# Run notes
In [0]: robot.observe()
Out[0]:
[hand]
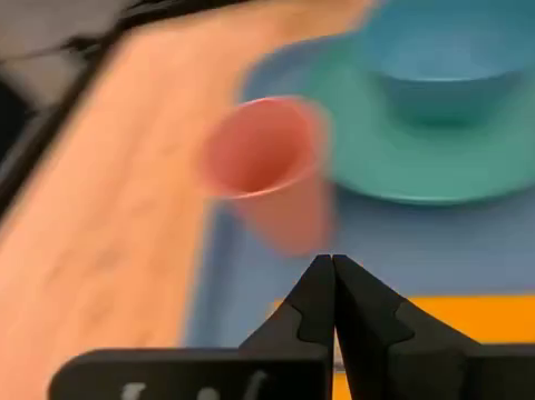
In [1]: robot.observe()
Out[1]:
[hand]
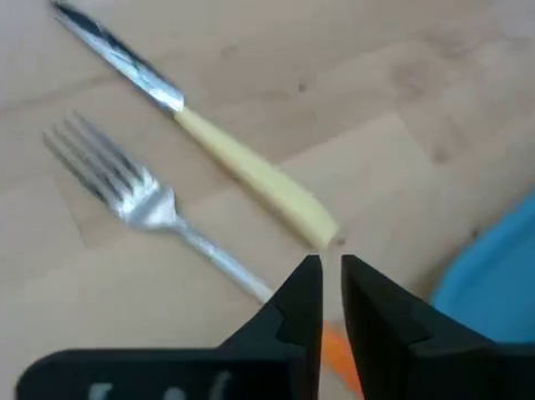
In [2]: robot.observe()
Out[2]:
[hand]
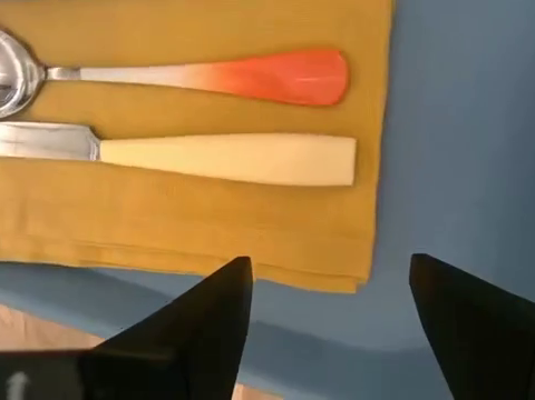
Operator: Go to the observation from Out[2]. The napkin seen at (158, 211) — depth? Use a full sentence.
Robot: The estimated depth of the napkin seen at (158, 211) from the camera is 15.8cm.
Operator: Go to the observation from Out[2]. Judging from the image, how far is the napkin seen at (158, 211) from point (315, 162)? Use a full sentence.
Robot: The napkin seen at (158, 211) and point (315, 162) are 7.2cm apart.
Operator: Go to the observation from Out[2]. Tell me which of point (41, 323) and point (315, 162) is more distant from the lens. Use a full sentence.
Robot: Measured from the camera, the farther of point (41, 323) and point (315, 162) is point (41, 323).
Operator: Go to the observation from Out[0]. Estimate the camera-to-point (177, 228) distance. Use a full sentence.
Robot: Point (177, 228) is at a depth of 34.6cm.
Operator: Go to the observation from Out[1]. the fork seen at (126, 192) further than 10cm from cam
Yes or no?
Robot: yes
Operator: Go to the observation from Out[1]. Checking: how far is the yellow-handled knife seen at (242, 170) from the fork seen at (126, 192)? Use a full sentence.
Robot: Measured in 3D, the distance from the yellow-handled knife seen at (242, 170) to the fork seen at (126, 192) is 5.8cm.
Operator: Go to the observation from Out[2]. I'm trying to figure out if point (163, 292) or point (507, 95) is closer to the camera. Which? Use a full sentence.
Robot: Between point (507, 95) and point (163, 292), the nearer to the camera turns out to be point (507, 95).
